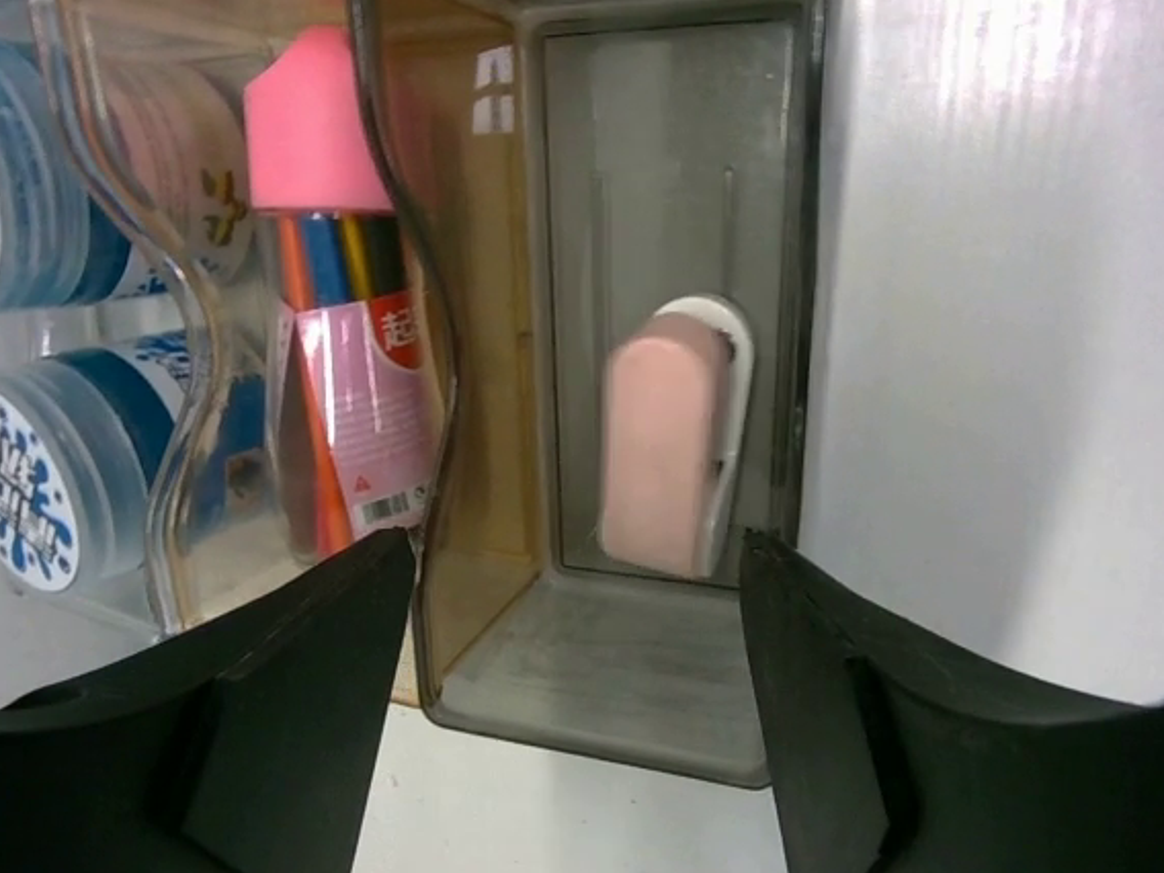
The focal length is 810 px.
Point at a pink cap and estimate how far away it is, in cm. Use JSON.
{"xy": [312, 162], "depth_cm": 18.0}
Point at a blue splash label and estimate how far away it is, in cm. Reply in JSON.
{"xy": [7, 472], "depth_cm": 20.8}
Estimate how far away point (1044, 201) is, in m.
0.164
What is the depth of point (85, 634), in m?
0.359
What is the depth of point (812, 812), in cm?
9.8
